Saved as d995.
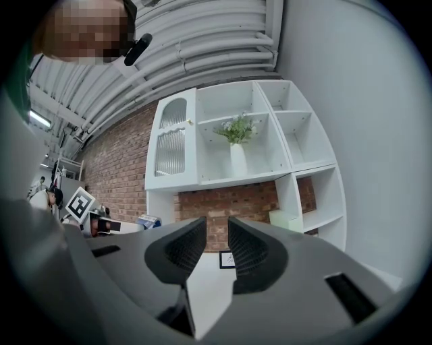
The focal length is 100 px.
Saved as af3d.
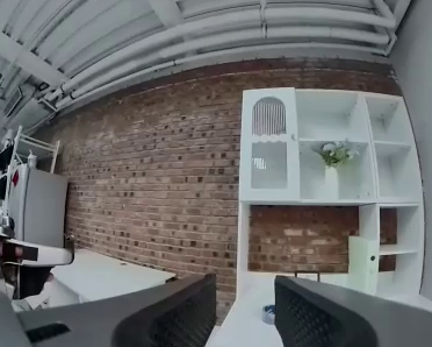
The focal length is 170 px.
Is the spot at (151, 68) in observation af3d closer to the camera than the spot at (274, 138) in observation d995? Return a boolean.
false
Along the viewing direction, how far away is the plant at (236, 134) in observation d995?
488 mm
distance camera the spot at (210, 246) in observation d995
637 mm
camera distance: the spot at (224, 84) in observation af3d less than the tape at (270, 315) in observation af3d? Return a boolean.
false
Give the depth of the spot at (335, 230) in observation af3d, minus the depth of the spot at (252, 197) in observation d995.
270 mm
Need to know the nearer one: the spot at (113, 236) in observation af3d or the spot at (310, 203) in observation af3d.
the spot at (310, 203) in observation af3d
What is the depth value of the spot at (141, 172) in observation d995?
927 mm
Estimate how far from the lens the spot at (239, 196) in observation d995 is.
704 mm
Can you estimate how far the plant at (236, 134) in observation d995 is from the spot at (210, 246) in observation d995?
779 mm
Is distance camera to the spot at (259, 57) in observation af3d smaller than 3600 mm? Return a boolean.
true
